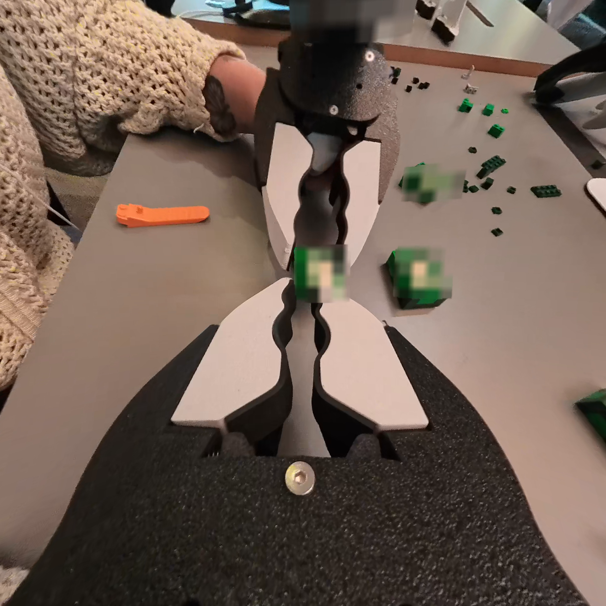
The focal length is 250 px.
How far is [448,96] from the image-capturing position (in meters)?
0.391

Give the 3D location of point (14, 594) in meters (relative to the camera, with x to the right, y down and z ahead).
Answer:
(-0.045, 0.045, 0.040)

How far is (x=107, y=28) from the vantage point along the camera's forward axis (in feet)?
0.716

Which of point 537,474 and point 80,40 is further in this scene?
point 80,40

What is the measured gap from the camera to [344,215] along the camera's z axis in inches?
6.76

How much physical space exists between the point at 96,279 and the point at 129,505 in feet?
0.659

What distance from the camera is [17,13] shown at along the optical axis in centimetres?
18.8

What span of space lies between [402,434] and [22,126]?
1.019ft

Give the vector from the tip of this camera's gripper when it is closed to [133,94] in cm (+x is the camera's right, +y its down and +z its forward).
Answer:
(-16.0, -18.6, 9.5)

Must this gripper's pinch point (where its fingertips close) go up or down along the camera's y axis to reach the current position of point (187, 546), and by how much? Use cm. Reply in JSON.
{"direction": "down", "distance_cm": 4.9}

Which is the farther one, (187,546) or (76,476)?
(76,476)

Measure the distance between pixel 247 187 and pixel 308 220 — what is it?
0.234 feet

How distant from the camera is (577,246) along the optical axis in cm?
26.6

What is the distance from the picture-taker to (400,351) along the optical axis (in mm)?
84

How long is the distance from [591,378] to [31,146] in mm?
472

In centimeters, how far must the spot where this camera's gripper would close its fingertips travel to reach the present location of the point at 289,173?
7.8

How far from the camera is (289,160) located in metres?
0.164

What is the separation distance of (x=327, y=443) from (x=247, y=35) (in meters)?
0.562

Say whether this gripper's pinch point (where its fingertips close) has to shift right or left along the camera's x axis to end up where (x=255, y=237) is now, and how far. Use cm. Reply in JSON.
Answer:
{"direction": "left", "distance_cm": 4.3}

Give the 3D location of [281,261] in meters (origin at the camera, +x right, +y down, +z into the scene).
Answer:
(-0.015, -0.028, 0.175)

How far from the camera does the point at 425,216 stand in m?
0.263

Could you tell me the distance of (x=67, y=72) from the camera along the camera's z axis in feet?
0.727

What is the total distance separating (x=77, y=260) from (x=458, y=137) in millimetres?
450

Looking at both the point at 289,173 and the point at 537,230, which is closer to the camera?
the point at 289,173

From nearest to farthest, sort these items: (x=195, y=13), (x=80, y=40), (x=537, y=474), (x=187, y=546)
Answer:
(x=187, y=546), (x=537, y=474), (x=80, y=40), (x=195, y=13)

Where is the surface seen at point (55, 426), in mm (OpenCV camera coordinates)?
(-144, 72, 148)

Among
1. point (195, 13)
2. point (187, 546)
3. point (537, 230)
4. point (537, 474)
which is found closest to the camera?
point (187, 546)
